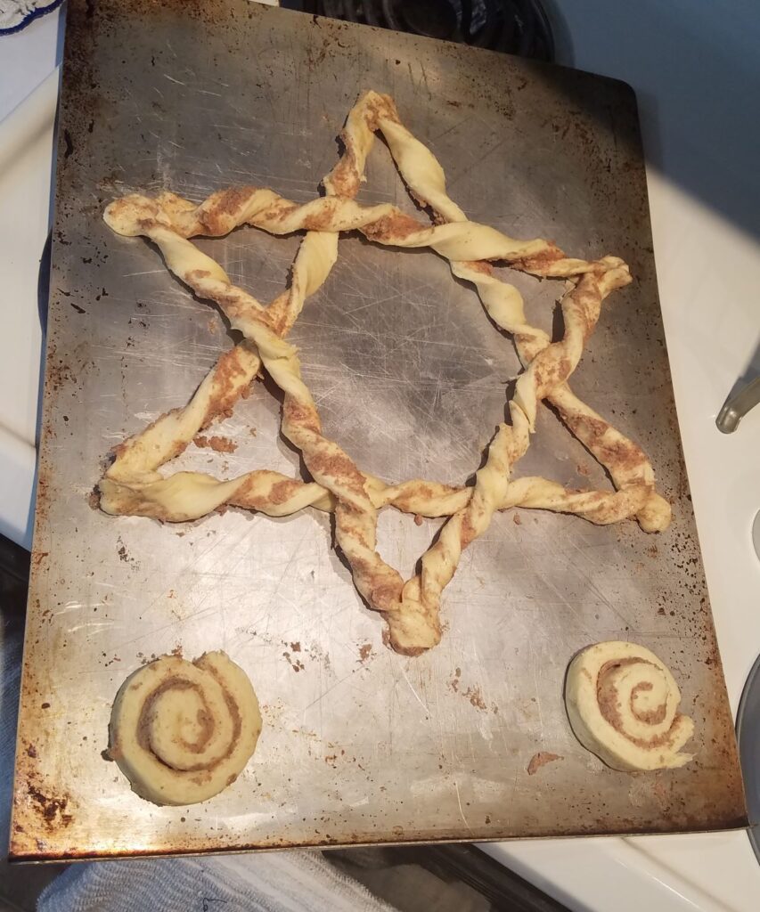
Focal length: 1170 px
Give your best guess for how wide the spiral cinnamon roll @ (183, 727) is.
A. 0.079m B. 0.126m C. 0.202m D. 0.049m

A. 0.079m

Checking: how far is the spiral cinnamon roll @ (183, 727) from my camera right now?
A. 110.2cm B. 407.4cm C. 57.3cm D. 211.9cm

C. 57.3cm

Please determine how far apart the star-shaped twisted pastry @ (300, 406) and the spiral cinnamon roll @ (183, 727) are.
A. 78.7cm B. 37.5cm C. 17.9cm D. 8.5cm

C. 17.9cm

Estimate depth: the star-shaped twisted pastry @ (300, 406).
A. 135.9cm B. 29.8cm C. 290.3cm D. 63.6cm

D. 63.6cm

